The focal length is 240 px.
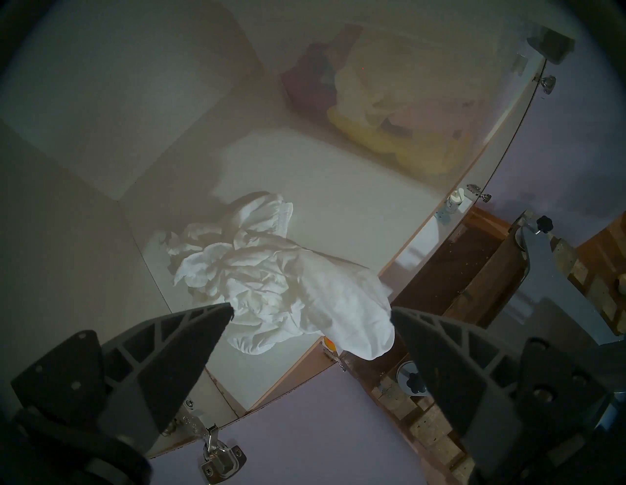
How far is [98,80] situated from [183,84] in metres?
0.170

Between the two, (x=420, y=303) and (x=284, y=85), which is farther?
(x=420, y=303)

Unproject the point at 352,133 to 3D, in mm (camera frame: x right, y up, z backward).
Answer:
(61, 162, -349)

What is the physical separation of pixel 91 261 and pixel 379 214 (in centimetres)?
40.2

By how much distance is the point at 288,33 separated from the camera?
0.252 m

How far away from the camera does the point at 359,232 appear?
31.0 cm

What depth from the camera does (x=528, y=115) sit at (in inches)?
20.81

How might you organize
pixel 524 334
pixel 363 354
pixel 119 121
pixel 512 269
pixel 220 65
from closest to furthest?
pixel 363 354 → pixel 119 121 → pixel 220 65 → pixel 524 334 → pixel 512 269

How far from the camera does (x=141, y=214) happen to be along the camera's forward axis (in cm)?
44.7

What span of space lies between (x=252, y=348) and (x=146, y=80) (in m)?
0.512

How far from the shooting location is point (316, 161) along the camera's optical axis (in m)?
0.374

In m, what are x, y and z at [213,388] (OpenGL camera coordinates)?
(-0.124, -0.187, -0.279)

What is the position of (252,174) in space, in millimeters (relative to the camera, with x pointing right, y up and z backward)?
(-100, 114, -400)

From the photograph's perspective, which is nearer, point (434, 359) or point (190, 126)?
point (434, 359)

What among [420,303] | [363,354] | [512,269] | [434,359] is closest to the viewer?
[434,359]

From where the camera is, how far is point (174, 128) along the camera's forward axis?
19.18 inches

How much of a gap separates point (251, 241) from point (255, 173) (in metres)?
0.157

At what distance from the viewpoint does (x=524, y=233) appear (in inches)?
28.44

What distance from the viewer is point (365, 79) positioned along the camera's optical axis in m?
0.245

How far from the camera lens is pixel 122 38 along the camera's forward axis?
30.1 cm

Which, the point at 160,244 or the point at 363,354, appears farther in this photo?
the point at 160,244

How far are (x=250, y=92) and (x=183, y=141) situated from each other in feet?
0.611

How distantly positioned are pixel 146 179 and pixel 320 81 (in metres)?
0.426
